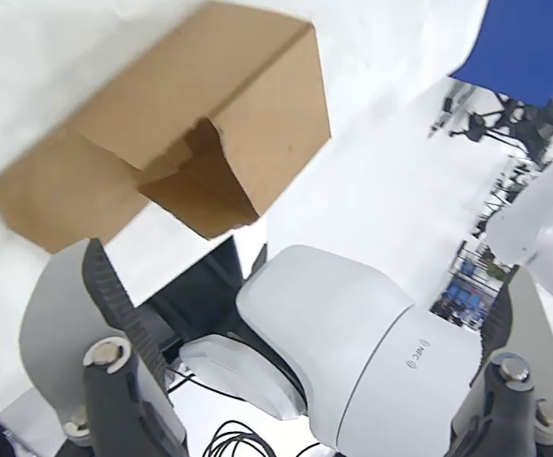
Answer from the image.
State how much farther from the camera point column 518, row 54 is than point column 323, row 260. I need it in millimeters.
533 millimeters
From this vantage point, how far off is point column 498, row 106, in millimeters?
3440 millimeters
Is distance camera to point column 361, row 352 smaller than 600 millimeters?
Yes
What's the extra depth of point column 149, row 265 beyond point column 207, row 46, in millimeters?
89 millimeters
